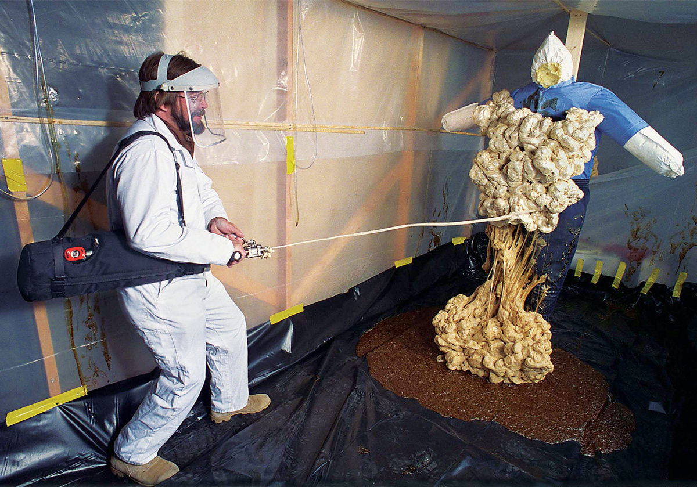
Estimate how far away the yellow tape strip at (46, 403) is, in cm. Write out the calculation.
Endpoints: (5, 421), (86, 388)
Actual span ≈ 35.5 cm
Apparent span = √((86 − 5)² + (421 − 388)²) = 87 px
Focal length ≈ 420 px
Depth = focal length × actual span ÷ apparent span = 420 × 35.5 ÷ 87 = 171.4 cm
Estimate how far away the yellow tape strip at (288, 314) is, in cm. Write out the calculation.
Endpoints: (269, 321), (303, 306)
Actual span ≈ 22.3 cm
Apparent span = √((303 − 269)² + (321 − 306)²) = 37 px
Depth = focal length × actual span ÷ apparent span = 420 × 22.3 ÷ 37 = 253.1 cm
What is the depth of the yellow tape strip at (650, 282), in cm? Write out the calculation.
Endpoints: (658, 267), (643, 294)
Actual span ≈ 22.8 cm
Apparent span = √((658 − 643)² + (294 − 267)²) = 31 px
Depth = focal length × actual span ÷ apparent span = 420 × 22.8 ÷ 31 = 308.9 cm
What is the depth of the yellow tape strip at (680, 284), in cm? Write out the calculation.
Endpoints: (684, 271), (674, 297)
Actual span ≈ 20.3 cm
Apparent span = √((684 − 674)² + (297 − 271)²) = 28 px
Depth = focal length × actual span ÷ apparent span = 420 × 20.3 ÷ 28 = 304.5 cm
